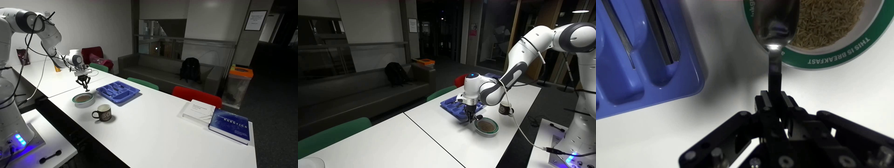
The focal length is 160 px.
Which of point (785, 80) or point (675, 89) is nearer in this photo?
point (675, 89)

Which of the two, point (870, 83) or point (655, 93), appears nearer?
point (655, 93)

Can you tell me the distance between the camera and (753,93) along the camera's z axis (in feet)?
0.810

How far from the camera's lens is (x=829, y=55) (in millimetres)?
182

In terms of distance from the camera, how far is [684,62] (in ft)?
0.644

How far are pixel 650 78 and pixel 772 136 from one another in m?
0.183

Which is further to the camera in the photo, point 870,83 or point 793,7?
point 870,83

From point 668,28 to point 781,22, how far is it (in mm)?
164

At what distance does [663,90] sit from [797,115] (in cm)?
16.8

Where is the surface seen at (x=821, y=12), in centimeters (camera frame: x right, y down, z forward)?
(9.0, -8.2, 18.1)

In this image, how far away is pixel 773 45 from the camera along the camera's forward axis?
14.8 centimetres

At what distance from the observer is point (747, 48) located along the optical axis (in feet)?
0.758

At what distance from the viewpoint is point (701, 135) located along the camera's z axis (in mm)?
270

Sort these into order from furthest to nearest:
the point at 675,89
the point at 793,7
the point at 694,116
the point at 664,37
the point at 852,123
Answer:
the point at 694,116, the point at 664,37, the point at 675,89, the point at 793,7, the point at 852,123

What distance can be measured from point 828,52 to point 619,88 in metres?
0.288

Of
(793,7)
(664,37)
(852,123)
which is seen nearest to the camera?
(852,123)

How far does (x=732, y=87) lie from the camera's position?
0.247 meters

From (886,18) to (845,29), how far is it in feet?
0.125

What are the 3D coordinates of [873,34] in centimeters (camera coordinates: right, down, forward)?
(14.5, -5.4, 17.6)

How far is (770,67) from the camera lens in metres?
0.153

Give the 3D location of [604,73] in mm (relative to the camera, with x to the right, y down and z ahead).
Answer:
(-189, -15, 219)

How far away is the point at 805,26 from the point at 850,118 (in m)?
0.166

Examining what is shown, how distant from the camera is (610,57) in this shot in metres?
0.230
